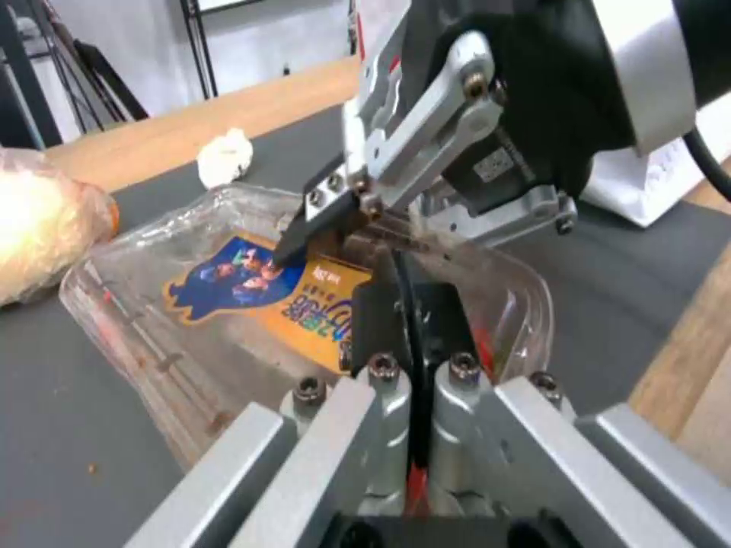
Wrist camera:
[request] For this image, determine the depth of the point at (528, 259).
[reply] Close to 20.0 cm.
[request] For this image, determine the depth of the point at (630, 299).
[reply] Close to 17.4 cm.
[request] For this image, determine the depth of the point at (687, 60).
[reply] Close to 8.1 cm.
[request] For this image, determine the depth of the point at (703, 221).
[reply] Close to 21.0 cm.
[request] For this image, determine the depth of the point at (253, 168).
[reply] Close to 35.0 cm.
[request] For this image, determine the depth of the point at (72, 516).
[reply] Close to 12.9 cm.
